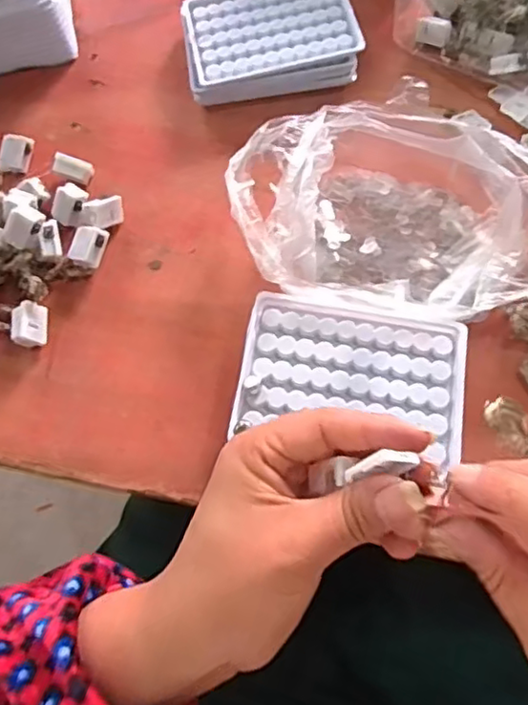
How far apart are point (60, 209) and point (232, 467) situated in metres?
0.255

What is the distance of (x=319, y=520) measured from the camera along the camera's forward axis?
26.6 centimetres

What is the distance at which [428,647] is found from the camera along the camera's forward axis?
1.463 feet

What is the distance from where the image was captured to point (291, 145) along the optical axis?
0.399 meters

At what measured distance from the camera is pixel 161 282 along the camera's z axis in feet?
1.440

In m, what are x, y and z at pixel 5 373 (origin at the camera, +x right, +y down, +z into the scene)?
(-0.168, 0.011, 0.424)

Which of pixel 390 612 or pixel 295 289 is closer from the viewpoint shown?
pixel 295 289

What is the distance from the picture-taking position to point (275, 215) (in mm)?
398

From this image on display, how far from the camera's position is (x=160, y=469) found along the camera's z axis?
399 millimetres

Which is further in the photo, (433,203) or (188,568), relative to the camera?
(433,203)

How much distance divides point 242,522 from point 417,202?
277 millimetres

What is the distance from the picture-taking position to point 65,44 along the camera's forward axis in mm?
494

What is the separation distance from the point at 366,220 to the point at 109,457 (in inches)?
9.18

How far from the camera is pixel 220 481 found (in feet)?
0.924

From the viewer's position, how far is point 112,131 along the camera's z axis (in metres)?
0.480

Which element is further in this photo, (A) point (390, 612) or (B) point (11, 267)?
(A) point (390, 612)

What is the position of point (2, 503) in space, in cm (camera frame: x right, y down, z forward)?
(-36.2, 20.2, 93.5)

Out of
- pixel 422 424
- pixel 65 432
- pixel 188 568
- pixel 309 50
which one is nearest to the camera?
pixel 188 568

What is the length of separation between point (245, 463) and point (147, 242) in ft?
0.736

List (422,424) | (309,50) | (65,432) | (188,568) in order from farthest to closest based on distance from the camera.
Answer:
(309,50) → (65,432) → (422,424) → (188,568)

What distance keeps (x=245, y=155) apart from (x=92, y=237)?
0.390 ft

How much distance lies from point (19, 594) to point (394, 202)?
1.077 ft

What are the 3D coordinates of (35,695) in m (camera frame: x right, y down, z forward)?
(-0.089, 0.131, 0.275)
